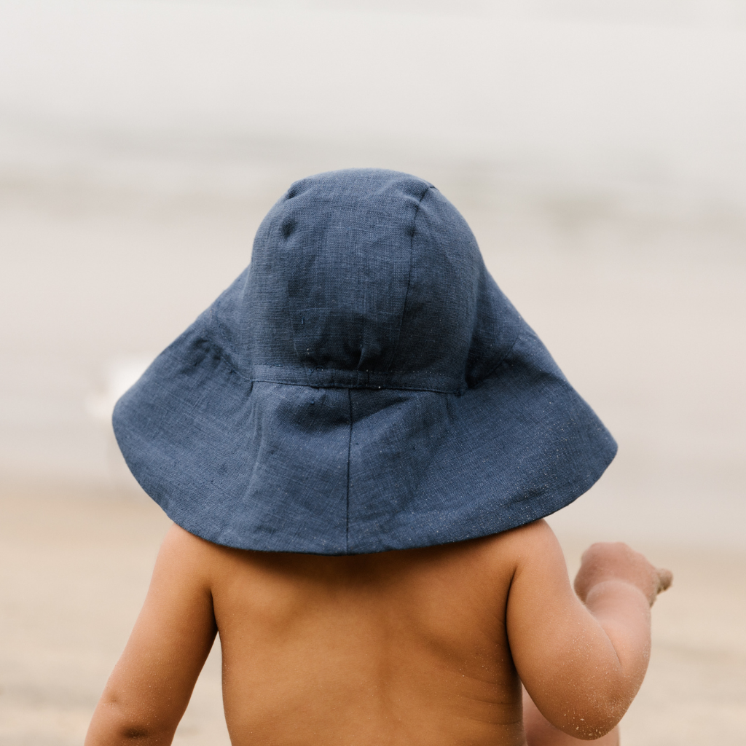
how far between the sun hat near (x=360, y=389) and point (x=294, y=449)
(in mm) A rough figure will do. approx. 61 mm
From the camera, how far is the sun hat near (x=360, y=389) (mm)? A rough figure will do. approx. 860 mm
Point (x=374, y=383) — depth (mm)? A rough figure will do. approx. 860 mm
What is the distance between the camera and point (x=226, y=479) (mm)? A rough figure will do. approx. 882 mm
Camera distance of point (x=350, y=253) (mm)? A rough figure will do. approx. 841 mm
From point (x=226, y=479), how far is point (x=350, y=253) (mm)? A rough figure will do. approx. 182 mm
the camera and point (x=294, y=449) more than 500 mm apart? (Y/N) Y
